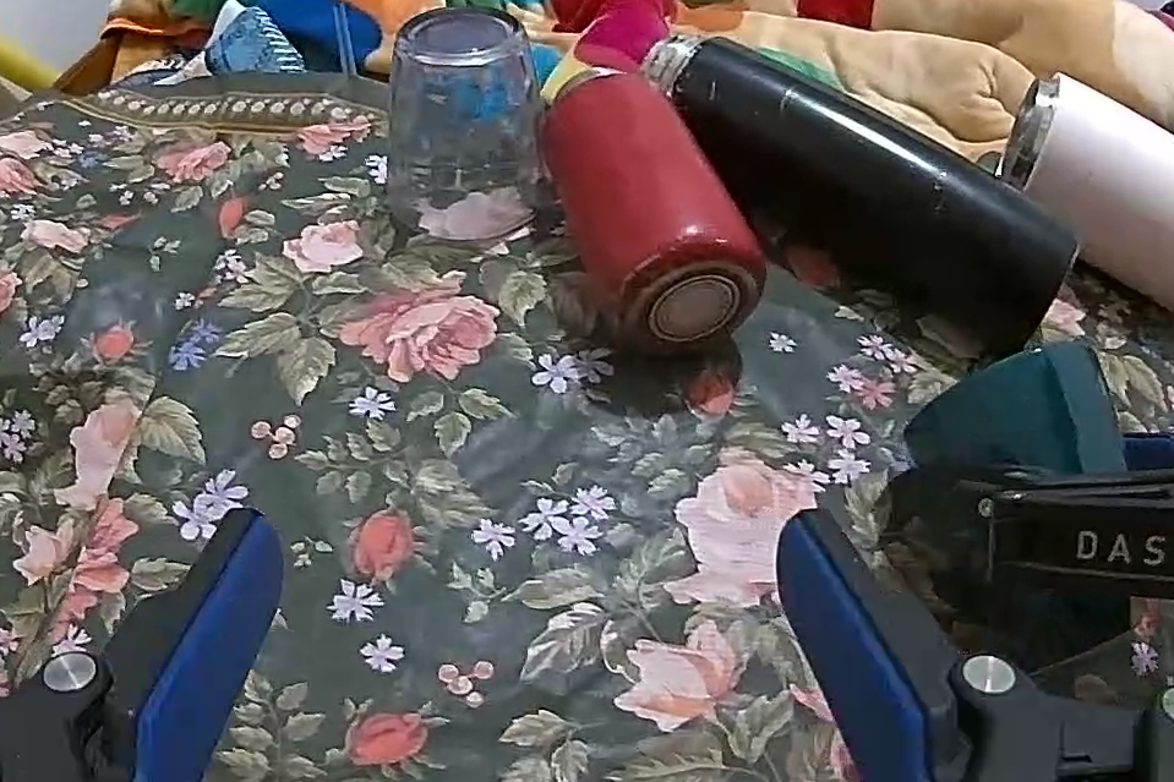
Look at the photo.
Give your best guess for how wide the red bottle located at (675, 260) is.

About 0.06 metres

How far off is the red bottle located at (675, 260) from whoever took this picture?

About 0.24 metres

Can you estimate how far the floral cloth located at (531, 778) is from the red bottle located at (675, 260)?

About 0.16 metres

